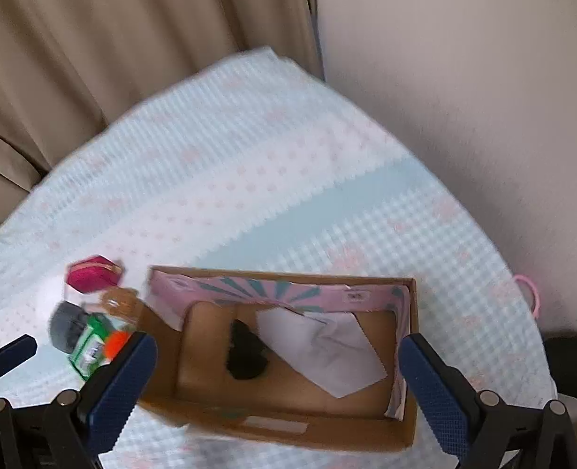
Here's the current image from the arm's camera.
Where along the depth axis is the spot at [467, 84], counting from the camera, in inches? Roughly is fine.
16 in.
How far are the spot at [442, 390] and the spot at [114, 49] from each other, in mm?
942 mm.
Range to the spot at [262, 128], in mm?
566 mm.
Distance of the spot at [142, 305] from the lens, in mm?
317 mm.
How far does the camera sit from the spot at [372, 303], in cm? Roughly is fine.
32 cm.
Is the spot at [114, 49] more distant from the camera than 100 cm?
No.
